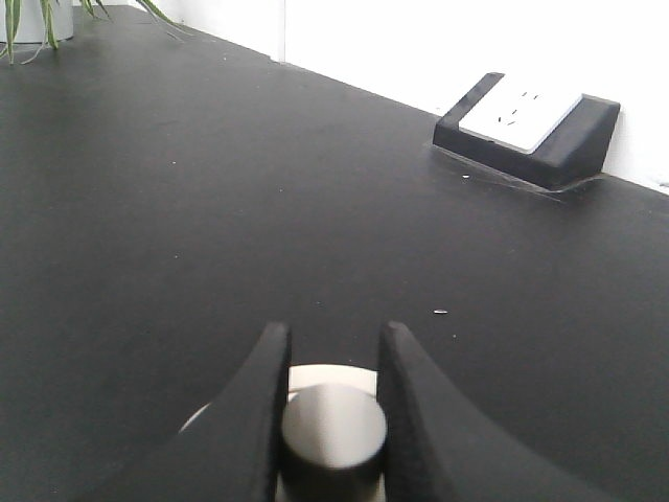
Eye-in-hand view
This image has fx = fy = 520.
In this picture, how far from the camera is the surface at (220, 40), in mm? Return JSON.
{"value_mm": 1021}

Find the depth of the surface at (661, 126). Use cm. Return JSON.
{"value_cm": 45.9}

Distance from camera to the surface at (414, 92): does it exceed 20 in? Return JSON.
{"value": true}

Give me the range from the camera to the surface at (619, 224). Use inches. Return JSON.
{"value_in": 16.2}

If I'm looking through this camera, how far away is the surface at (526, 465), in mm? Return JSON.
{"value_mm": 68}

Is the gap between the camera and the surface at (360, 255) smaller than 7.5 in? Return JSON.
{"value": false}

